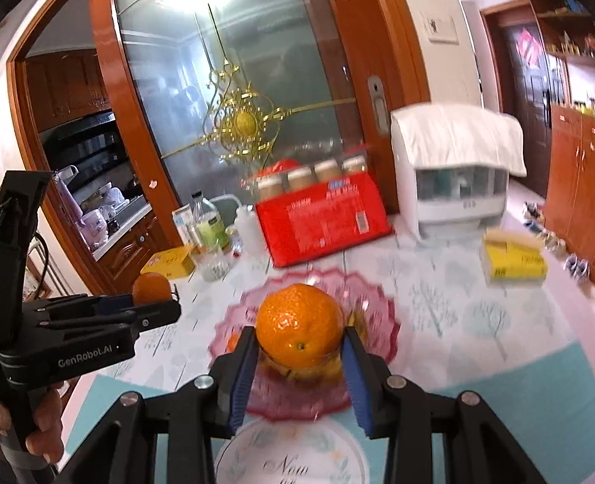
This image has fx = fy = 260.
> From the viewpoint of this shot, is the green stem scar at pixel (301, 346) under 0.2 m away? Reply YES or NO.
YES.
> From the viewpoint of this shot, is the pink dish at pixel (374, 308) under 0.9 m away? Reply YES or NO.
YES.
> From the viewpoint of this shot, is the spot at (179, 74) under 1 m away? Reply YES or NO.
YES.
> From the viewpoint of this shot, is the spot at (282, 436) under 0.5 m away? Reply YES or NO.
YES.
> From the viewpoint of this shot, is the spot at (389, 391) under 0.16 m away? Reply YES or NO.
YES.
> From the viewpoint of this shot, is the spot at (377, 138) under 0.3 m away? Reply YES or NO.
NO.
